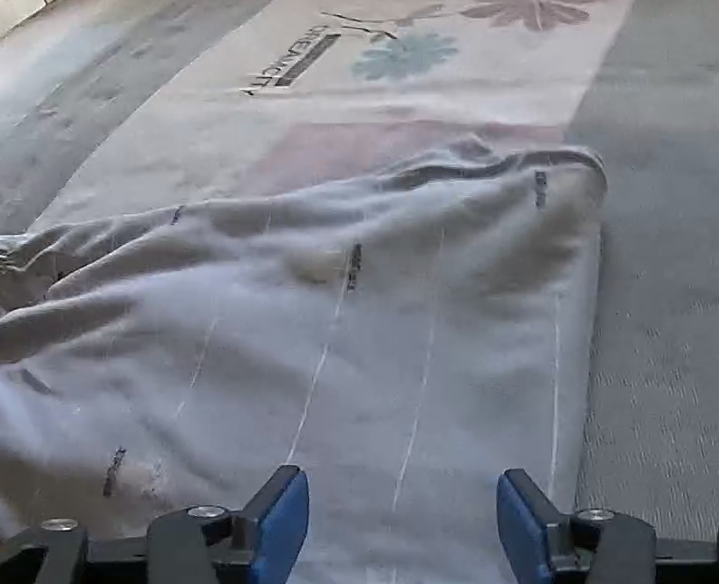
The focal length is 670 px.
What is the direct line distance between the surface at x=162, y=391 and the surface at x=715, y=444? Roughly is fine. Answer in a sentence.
The Euclidean distance from the surface at x=162, y=391 to the surface at x=715, y=444 measures 19 cm.

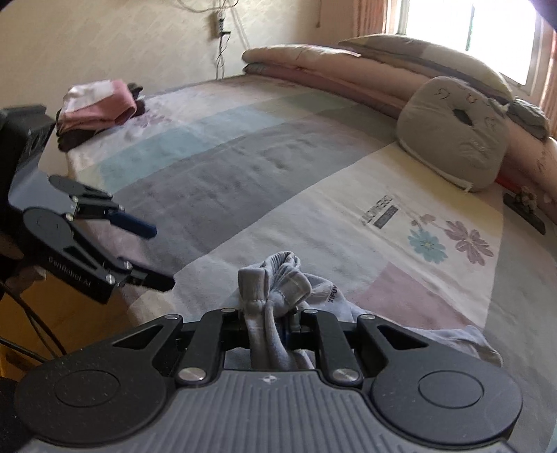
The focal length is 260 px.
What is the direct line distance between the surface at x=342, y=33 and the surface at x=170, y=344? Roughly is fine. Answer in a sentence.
The Euclidean distance from the surface at x=342, y=33 to the surface at x=170, y=344 measures 295 cm.

